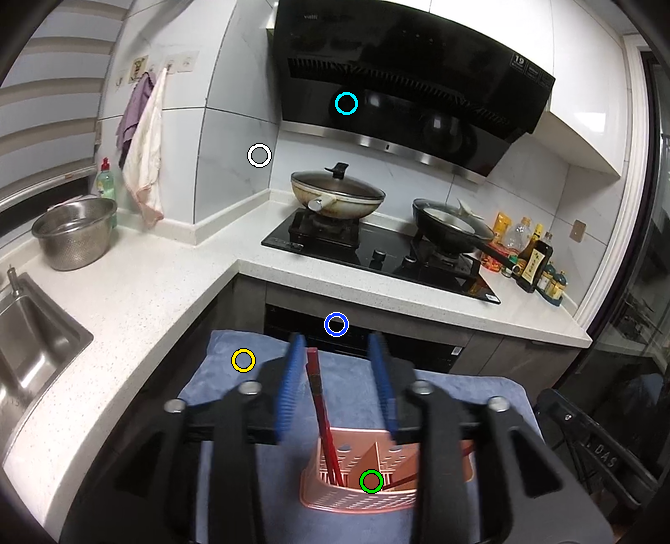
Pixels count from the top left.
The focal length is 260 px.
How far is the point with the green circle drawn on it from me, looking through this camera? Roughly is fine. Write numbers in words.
eight inches
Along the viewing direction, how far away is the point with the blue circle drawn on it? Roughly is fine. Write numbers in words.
twenty-seven inches
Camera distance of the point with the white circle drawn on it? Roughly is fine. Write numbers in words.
thirty-five inches
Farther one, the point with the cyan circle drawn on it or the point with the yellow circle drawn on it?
the point with the cyan circle drawn on it
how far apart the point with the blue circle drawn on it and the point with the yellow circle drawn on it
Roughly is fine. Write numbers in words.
twelve inches
